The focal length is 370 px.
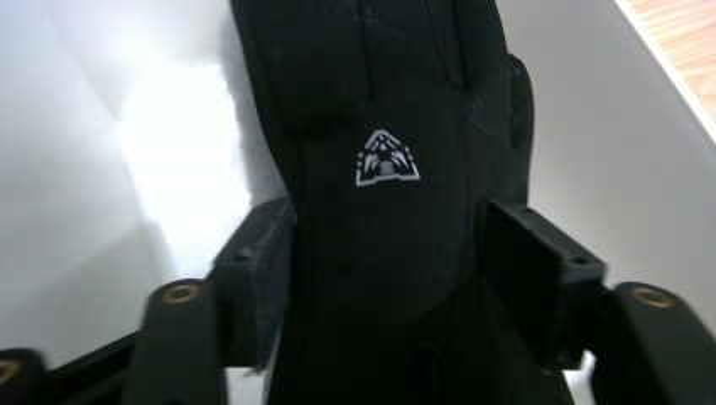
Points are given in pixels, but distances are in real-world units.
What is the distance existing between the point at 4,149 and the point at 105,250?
2.30 inches

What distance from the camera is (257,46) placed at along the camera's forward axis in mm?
118

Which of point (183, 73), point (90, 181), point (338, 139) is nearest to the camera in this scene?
point (338, 139)

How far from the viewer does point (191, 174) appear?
19.5 cm

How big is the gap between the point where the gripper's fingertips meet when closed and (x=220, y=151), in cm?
12.6

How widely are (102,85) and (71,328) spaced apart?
0.383 feet

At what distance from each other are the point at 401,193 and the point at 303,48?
0.057 meters

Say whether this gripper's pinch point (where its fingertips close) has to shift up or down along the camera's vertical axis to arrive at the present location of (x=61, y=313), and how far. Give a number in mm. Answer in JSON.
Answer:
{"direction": "down", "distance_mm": 41}

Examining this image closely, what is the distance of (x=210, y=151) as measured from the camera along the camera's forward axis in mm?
199

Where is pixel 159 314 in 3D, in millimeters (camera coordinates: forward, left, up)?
(61, 33, -19)

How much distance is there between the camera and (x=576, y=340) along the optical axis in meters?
0.076

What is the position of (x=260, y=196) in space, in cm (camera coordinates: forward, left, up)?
(19.6, 5.2, 0.3)

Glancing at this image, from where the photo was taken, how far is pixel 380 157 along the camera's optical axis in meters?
0.100

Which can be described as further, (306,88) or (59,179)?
(59,179)

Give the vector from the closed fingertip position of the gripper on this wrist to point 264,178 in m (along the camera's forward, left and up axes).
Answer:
(0.085, 0.060, 0.021)

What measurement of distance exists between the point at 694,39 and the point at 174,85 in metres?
0.337

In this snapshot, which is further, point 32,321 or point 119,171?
point 119,171

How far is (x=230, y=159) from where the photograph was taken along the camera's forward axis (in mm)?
199

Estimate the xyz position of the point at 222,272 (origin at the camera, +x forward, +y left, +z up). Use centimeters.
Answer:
(7.1, 2.7, -1.4)

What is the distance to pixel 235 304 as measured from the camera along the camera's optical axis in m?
0.073

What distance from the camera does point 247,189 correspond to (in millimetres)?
197

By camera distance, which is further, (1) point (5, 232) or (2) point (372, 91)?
(1) point (5, 232)

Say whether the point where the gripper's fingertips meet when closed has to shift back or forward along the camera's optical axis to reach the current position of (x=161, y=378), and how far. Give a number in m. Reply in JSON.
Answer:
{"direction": "back", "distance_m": 0.064}

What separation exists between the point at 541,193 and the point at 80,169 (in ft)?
0.766

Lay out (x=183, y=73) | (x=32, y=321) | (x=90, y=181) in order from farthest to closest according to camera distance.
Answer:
1. (x=183, y=73)
2. (x=90, y=181)
3. (x=32, y=321)

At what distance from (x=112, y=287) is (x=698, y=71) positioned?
37.2cm

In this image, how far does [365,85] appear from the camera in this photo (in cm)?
11.0
